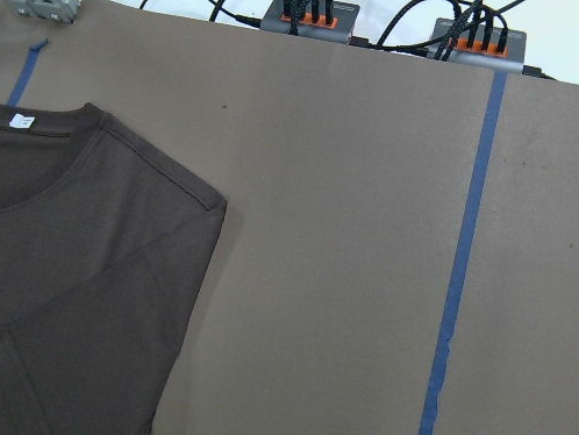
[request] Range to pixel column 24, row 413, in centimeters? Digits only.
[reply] 39.7
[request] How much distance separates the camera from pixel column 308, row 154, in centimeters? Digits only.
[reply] 43.6
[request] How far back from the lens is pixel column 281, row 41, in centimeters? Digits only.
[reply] 47.3
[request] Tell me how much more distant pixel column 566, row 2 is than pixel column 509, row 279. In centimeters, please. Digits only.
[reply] 18.2
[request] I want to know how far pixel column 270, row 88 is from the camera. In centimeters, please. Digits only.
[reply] 46.0
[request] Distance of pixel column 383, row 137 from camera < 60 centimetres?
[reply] Yes.
